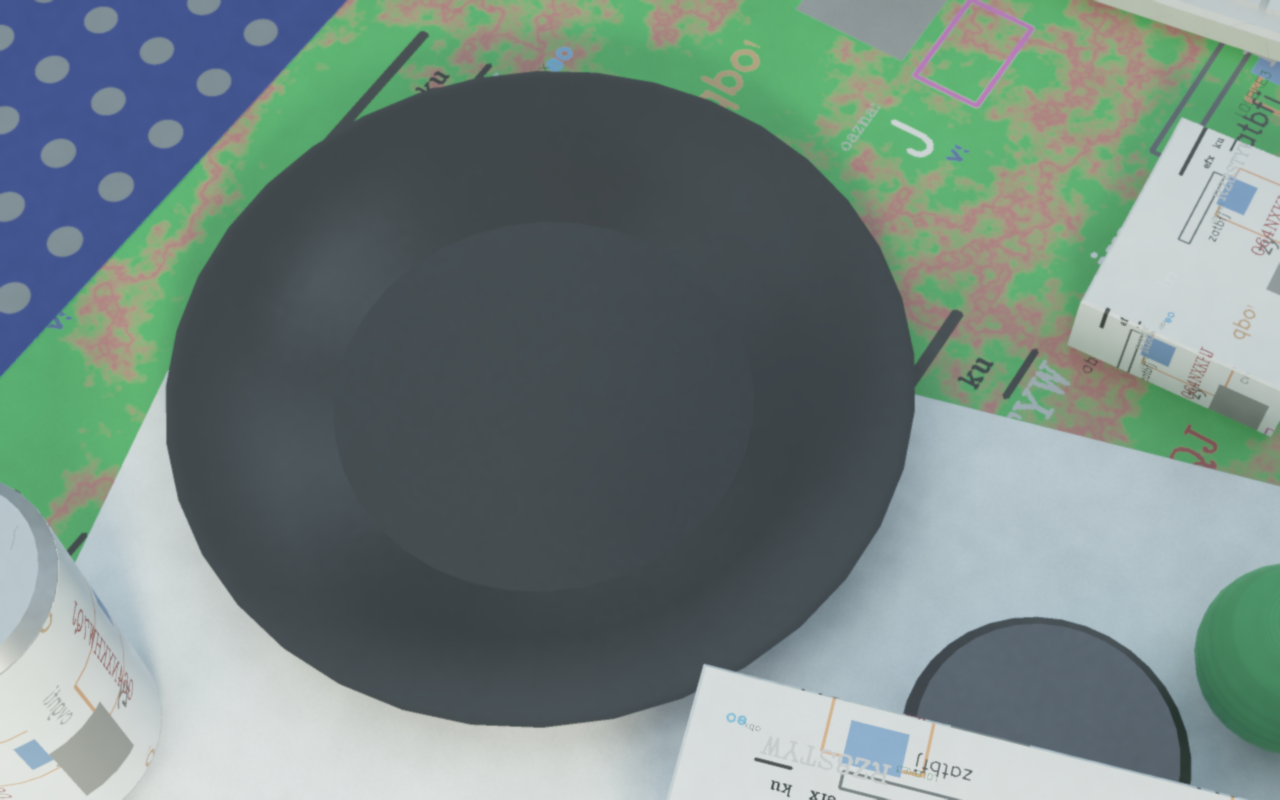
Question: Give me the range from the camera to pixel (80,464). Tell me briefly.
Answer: 674 mm.

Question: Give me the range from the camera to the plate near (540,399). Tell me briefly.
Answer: 675 mm.

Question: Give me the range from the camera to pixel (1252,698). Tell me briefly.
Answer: 577 mm.

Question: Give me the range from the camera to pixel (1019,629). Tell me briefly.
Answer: 597 mm.

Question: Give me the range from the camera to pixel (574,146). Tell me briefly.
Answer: 714 mm.

